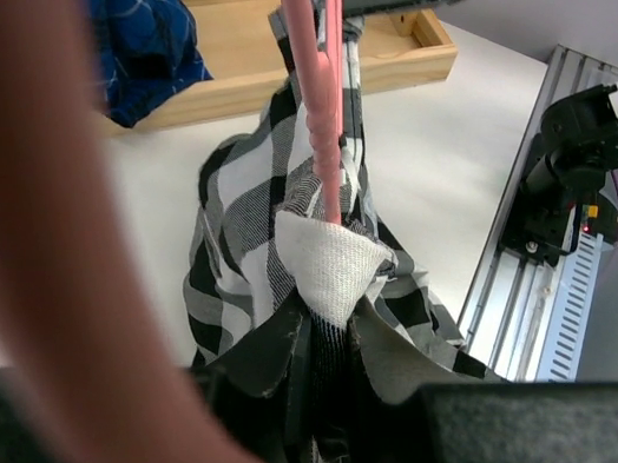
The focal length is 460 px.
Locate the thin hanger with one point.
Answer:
(322,150)

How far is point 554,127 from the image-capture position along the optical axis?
1.549 feet

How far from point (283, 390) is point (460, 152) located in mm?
581

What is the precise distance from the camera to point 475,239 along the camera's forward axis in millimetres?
536

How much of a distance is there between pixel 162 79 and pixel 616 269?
569mm

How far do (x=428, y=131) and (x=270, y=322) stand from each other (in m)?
0.555

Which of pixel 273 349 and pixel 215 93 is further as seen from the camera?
pixel 215 93

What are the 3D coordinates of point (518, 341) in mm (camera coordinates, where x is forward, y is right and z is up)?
(478, 222, -116)

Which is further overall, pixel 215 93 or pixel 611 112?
pixel 215 93

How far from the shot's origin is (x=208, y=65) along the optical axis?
625mm

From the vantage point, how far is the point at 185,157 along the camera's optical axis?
55.8 centimetres

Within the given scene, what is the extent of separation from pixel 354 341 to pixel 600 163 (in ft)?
1.519

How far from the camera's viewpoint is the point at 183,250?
49.9 centimetres

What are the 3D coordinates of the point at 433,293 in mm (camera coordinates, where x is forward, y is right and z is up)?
(495, 135, -68)

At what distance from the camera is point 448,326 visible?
1.544ft

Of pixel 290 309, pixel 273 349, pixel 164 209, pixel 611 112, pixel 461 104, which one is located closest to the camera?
pixel 273 349

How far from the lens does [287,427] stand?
0.070 metres

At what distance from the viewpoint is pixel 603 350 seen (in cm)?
47.9
